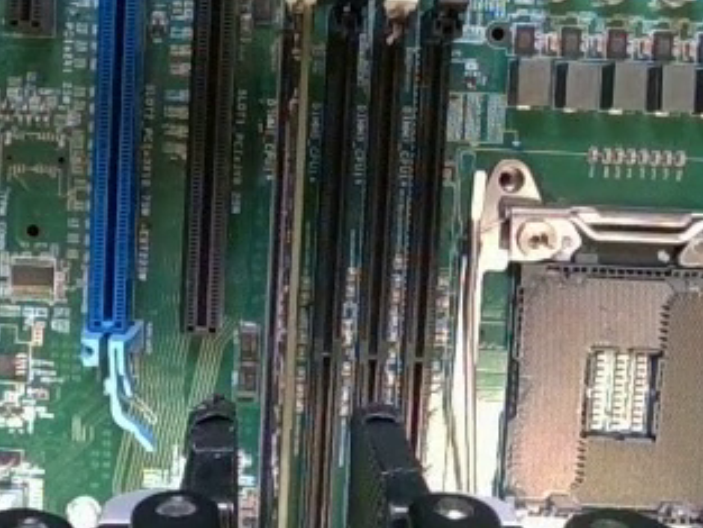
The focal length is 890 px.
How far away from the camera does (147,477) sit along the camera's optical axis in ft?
0.670

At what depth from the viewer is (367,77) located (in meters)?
0.195

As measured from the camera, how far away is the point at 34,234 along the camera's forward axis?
193 millimetres

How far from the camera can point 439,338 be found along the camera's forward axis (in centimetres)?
20.6

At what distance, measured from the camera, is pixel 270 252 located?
0.198 meters

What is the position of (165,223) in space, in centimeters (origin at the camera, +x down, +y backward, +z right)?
(-0.9, -19.6, -4.2)

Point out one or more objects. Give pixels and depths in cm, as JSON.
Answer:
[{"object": "ram", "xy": [297, 313], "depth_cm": 20.1}, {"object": "motherboard", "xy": [23, 153], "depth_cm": 19.0}, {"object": "empty processor socket", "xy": [621, 360], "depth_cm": 21.1}]

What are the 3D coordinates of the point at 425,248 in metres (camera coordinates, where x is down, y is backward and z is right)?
(-0.004, -0.200, 0.016)

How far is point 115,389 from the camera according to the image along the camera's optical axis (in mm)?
186

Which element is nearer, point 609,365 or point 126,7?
point 126,7

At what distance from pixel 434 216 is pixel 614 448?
0.220 ft

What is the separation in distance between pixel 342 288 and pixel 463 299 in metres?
0.027

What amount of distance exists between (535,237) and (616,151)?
27 mm

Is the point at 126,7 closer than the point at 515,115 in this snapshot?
Yes

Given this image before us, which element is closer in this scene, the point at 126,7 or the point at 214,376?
the point at 126,7

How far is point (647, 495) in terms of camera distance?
8.49 inches

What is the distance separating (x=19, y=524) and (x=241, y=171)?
0.109 meters

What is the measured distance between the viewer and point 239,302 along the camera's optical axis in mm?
201
